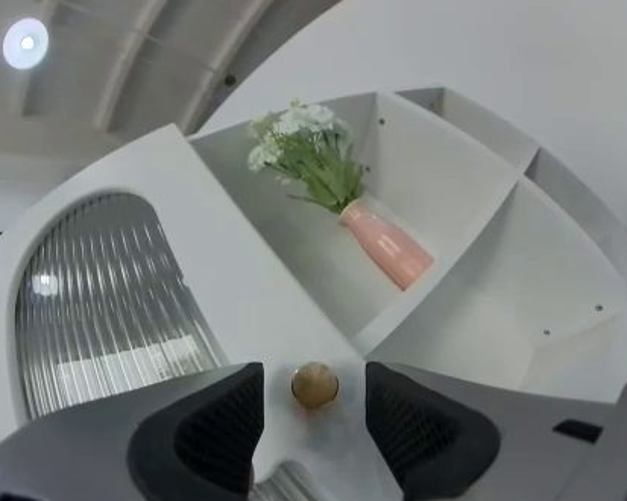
Estimate the depth separation of point (519,198) relative to the cabinet door at pixel (233,286).
A. 7 inches B. 4 inches
=> A
Compute the norm of the vector from the small brass knob at pixel (315,386) to point (175,228).
A. 3 inches B. 5 inches
=> B
Of point (369,342) and point (216,374), which has the smaller depth?
A. point (216,374) B. point (369,342)
=> A
Would the small brass knob at pixel (315,386) be more than 7 inches from the camera in this shot?
A. Yes B. No
=> B
